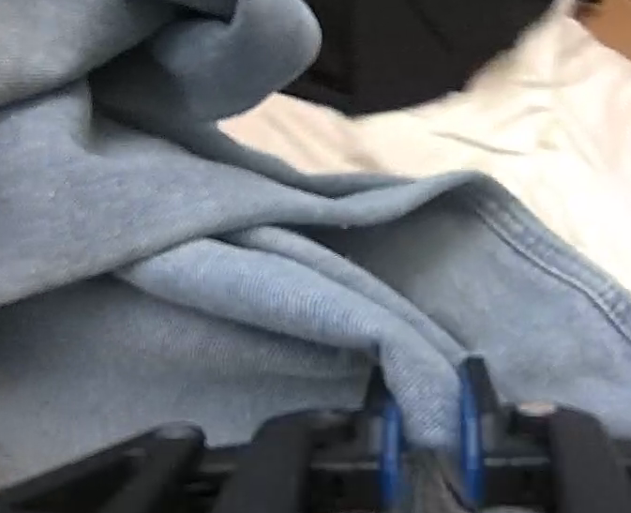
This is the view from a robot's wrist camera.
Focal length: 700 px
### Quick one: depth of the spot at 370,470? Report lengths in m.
Approx. 0.095 m

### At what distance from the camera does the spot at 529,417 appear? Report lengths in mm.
Approx. 102 mm

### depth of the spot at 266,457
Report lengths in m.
Approx. 0.091 m

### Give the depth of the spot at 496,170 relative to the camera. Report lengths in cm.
Approx. 40.6 cm

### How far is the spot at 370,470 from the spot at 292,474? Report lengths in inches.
Approx. 0.6 in

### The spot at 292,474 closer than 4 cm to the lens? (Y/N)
N

